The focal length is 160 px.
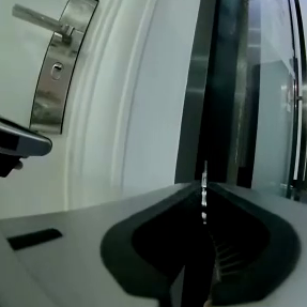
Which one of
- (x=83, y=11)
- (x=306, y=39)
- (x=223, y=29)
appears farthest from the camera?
(x=306, y=39)

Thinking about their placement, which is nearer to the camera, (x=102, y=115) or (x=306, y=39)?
(x=102, y=115)

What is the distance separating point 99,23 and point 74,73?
0.444 ft

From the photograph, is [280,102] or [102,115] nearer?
[102,115]

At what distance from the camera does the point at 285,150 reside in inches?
27.06

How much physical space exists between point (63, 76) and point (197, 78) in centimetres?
34.8

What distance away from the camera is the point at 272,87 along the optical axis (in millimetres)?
502

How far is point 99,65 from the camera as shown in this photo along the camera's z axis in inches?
13.02

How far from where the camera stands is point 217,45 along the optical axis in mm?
386

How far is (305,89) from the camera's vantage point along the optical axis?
70.6 cm

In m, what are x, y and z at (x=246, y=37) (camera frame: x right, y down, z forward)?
(0.250, -0.322, 0.323)

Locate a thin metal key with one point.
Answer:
(204, 183)

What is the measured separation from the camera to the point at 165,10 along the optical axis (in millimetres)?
357

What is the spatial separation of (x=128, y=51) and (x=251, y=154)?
429mm

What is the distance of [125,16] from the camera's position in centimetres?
31.3

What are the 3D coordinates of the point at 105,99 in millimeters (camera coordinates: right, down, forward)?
(-109, -111, 351)

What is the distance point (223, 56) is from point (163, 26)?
0.668ft

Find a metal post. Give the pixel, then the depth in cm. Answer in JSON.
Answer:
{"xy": [305, 118], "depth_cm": 74.1}

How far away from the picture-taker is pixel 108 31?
31.7 cm
